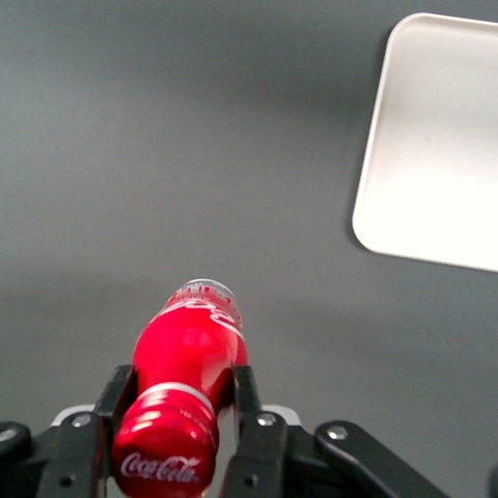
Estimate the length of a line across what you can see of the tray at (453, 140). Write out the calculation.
Physical size ≈ 27.1 cm
Edge pixels: (439, 262), (472, 20)
Size in pixels = √((472 − 439)² + (262 − 20)²) = 244 px
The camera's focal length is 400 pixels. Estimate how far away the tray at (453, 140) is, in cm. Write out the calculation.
Distance from the camera = focal length × physical size / size in pixels = 400 × 27.1 / 244 = 44.4 cm
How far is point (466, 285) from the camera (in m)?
0.477
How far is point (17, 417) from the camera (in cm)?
52.0
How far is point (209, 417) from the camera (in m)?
0.113
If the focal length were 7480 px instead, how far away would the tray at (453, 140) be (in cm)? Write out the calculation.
Distance from the camera = focal length × physical size / size in pixels = 7480 × 27.1 / 244 = 830.8 cm
